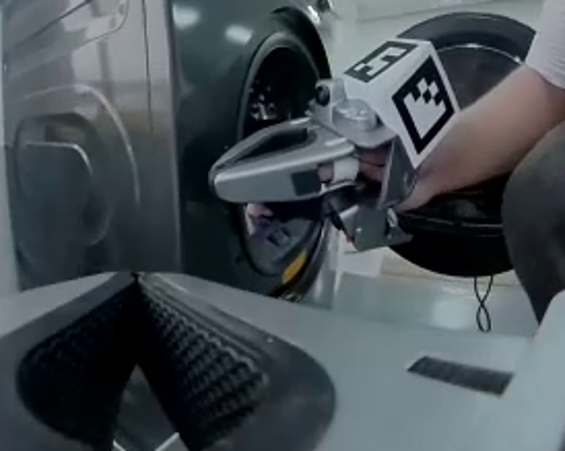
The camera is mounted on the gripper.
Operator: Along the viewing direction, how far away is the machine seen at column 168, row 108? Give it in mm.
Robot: That's 238 mm.
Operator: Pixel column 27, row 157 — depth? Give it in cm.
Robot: About 38 cm.
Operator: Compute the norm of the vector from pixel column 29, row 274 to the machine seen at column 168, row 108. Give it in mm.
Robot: 496 mm or so.
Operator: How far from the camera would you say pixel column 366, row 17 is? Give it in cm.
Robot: Approximately 490 cm.
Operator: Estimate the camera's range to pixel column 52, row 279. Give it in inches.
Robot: 17 in.
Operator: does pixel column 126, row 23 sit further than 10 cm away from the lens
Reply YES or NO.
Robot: YES
